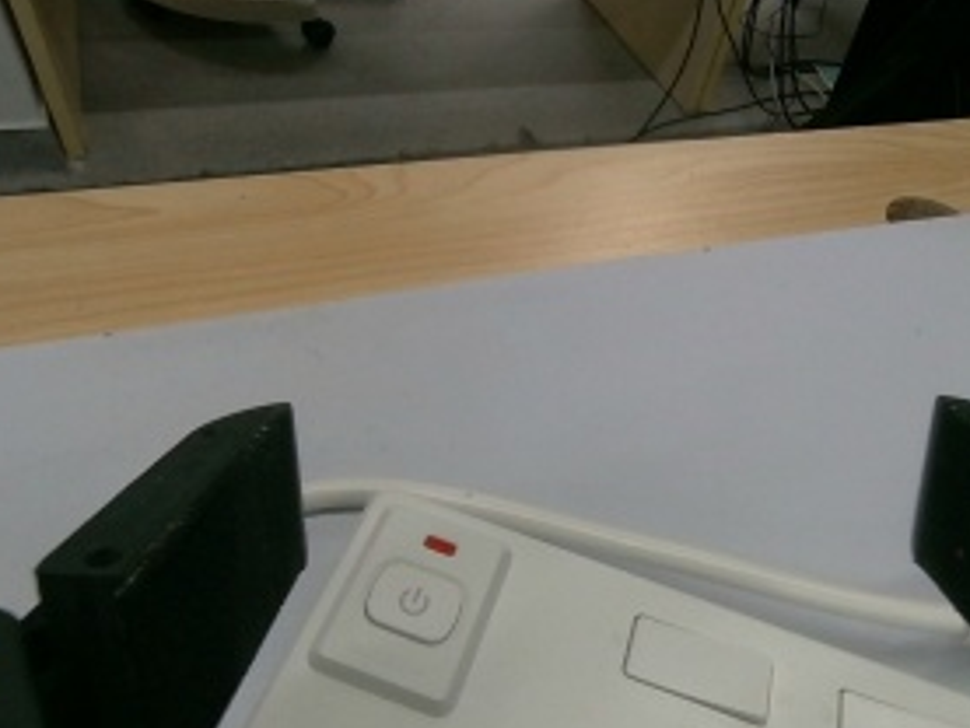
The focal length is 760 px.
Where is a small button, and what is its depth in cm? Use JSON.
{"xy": [411, 607], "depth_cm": 15.0}
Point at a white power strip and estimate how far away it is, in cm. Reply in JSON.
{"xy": [509, 680], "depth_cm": 14.6}
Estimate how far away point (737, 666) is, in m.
0.154
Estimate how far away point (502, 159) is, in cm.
34.0
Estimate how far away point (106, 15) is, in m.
1.542
